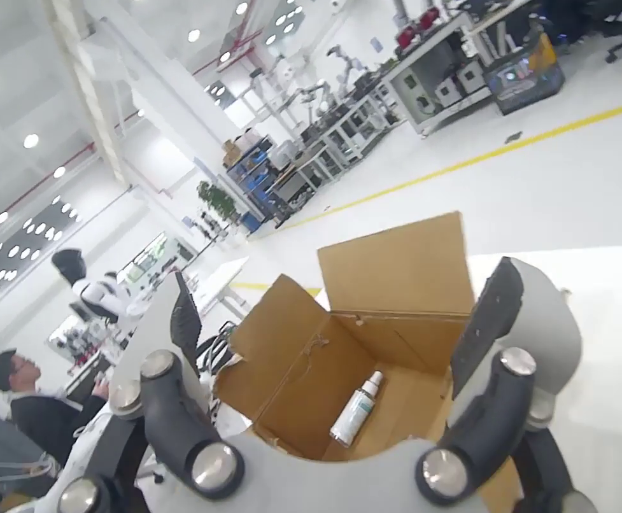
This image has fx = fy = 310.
### Which lies at a shorter distance from the camera: the surface at x=277, y=26 or the surface at x=431, y=144?
The surface at x=431, y=144.

### please estimate depth for the surface at x=223, y=177
Approx. 6.6 m.

### Find out if the surface at x=93, y=109 is farther than 3 m from the camera
Yes.

### The surface at x=46, y=32 is how far from the camera?
Approx. 5.5 m.

### Camera-to-surface at x=324, y=28 range?
Approx. 6.5 m.

### Estimate how far from the lens the surface at x=56, y=53 is.
Approx. 5.9 m.

### Tell me how far it is between the surface at x=431, y=144 and the surface at x=277, y=26.
Approx. 6.3 m.

### Report the point-to-point distance between the surface at x=56, y=53 and the surface at x=46, y=32.
Approx. 0.5 m.

